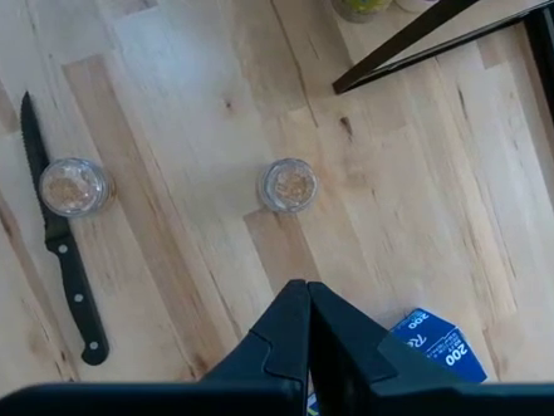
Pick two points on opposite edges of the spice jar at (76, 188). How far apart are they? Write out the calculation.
Physical size ≈ 3.8 cm
Edges: (76, 158), (76, 216)
Size in the image = 216 - 158 = 58 px
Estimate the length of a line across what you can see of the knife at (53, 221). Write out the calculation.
Physical size ≈ 19.9 cm
Edges: (20, 115), (99, 364)
Size in the image = √((99 - 20)² + (364 - 115)²) = 261 px
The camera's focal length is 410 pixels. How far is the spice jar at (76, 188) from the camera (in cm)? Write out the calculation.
Depth = focal length · physical size / size in the image = 410 · 3.8 / 58 = 26.9 cm
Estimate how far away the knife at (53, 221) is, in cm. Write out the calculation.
Depth = focal length · physical size / size in the image = 410 · 19.9 / 261 = 31.3 cm
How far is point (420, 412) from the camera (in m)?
0.043
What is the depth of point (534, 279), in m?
0.401
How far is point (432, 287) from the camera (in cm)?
38.0
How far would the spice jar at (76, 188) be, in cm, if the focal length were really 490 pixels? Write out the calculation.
Depth = focal length · physical size / size in the image = 490 · 3.8 / 58 = 32.1 cm
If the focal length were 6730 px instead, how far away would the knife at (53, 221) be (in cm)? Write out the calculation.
Depth = focal length · physical size / size in the image = 6730 · 19.9 / 261 = 513.1 cm
